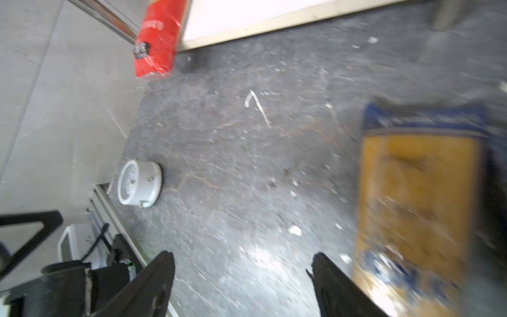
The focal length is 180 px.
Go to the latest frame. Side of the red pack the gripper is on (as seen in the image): right
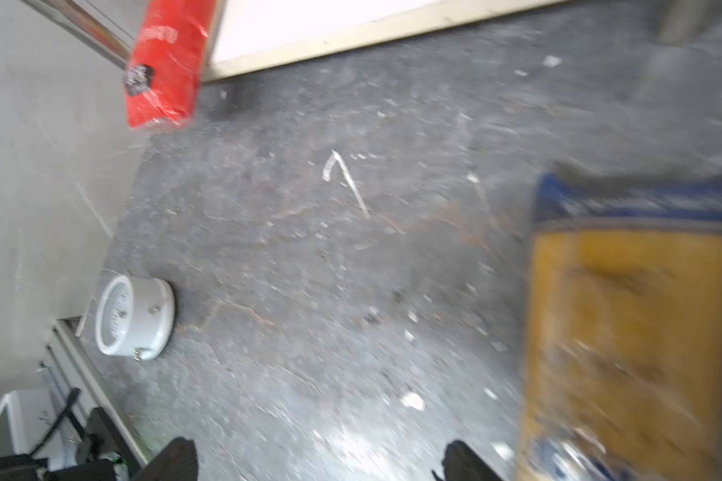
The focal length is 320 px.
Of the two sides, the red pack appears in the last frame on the left.
